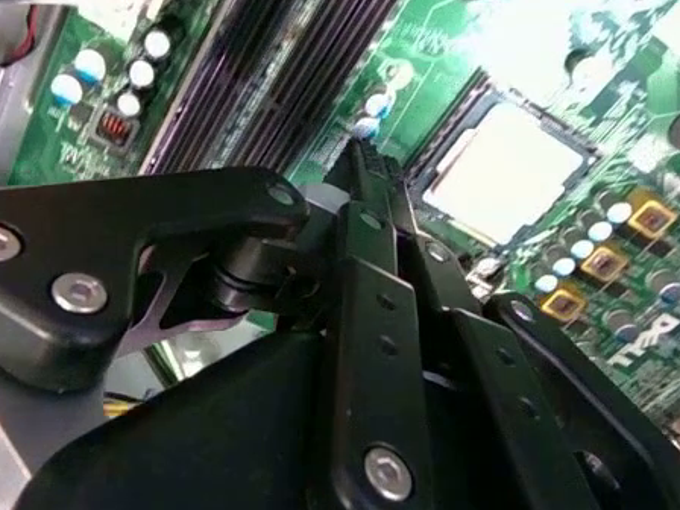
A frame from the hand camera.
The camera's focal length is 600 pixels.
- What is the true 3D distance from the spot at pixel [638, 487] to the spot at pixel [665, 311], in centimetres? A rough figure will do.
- approx. 12cm
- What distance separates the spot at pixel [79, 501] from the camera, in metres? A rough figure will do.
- approx. 0.05m
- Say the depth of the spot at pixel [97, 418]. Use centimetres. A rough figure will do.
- approx. 7cm
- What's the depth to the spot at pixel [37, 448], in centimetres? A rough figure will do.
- approx. 6cm
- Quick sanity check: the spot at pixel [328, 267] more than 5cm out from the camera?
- yes
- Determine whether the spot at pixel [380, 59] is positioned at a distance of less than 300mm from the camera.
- yes
